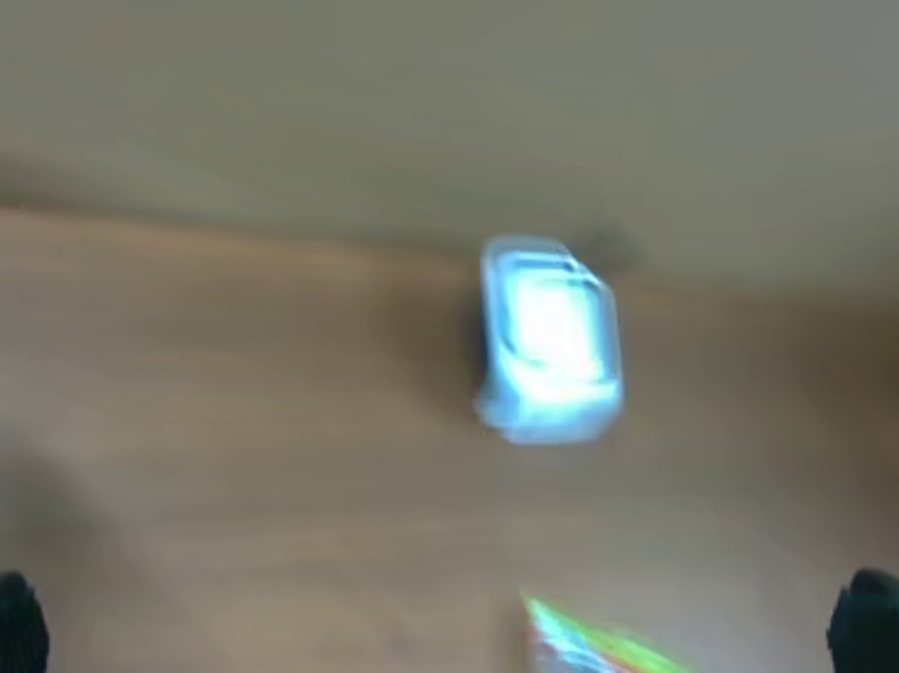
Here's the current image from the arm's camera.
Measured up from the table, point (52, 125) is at 8cm.
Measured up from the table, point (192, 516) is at 0cm.
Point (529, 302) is 8cm above the table.
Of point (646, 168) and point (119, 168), point (119, 168) is lower.
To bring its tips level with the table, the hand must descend 43cm.
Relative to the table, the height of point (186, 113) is 11cm.
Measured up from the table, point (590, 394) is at 5cm.
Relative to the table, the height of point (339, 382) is 0cm.
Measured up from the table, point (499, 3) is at 24cm.
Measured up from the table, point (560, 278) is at 8cm.
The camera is 52cm above the table.
